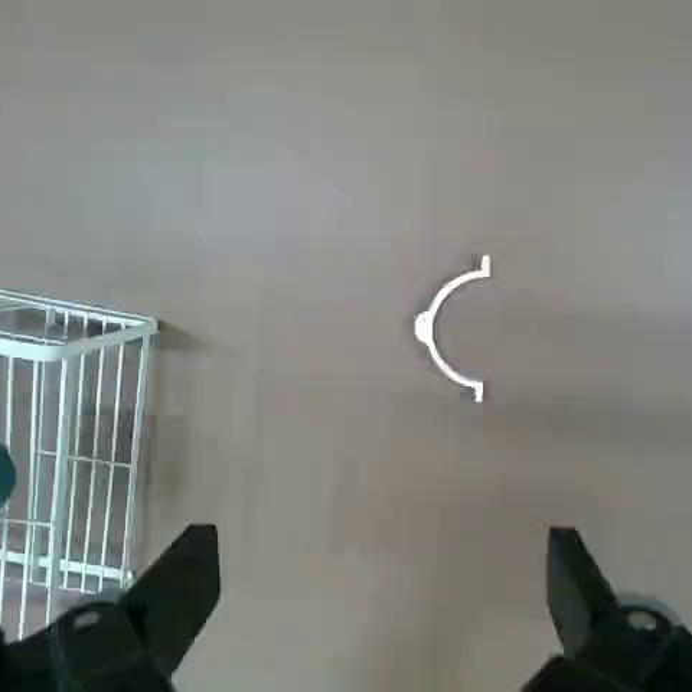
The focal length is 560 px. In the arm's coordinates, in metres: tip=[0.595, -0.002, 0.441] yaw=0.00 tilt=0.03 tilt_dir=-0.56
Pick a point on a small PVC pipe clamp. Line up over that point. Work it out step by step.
Small PVC pipe clamp: at (424, 327)
Spot straight below the gripper: (406, 343)
Offset right in the picture ≈ 0.020 m
Offset up in the picture ≈ 0.016 m
Picture right, in the arm's axes = (cos(yaw), sin(yaw)) = (cos(0.00), sin(0.00)) = (1.000, 0.000)
Picture up, in the arm's axes = (-sin(yaw), cos(yaw)) = (0.000, 1.000)
Move = offset right * picture right + offset up * picture up = 0.020 * (1.000, 0.000) + 0.016 * (0.000, 1.000) = (0.020, 0.016) m
Target = tip + move = (0.595, -0.002) + (0.020, 0.016) = (0.615, 0.014) m
Length of the move = sqrt(0.020^2 + 0.016^2) = 0.026 m
Lined up before moving (within 0.02 m)? 0.026 >= 0.02, so no
